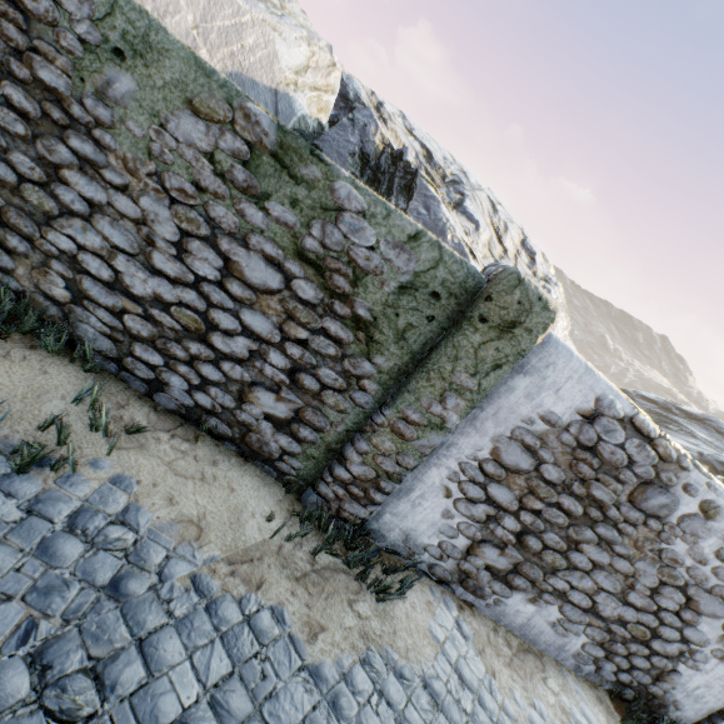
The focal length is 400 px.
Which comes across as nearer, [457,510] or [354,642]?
[354,642]

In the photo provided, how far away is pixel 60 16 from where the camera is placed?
312cm

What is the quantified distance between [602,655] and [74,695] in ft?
19.2

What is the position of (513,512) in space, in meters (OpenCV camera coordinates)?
(1.67, 1.67, 4.43)

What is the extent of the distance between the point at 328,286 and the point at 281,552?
250 cm

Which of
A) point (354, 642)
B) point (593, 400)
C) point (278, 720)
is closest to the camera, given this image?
point (278, 720)

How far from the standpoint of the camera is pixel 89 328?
3.93 metres

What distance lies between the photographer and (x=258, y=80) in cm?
622

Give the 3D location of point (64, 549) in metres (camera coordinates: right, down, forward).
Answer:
(-1.95, 1.23, 2.57)

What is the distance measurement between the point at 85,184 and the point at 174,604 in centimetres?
352

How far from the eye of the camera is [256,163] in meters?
3.41

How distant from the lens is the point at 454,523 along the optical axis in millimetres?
4511

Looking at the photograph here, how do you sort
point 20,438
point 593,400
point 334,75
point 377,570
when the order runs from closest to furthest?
point 20,438 → point 593,400 → point 377,570 → point 334,75

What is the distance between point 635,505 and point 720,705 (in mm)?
3598

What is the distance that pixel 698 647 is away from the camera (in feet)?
16.4

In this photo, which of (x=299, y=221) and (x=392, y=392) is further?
(x=392, y=392)

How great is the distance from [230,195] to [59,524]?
2.84 m

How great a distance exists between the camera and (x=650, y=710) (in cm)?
538

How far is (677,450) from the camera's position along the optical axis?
4.14m

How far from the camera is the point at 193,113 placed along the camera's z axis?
10.8ft

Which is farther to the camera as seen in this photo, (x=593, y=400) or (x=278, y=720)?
(x=593, y=400)

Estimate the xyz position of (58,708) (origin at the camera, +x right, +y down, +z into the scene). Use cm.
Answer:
(-155, 177, 198)

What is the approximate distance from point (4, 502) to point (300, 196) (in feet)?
10.2
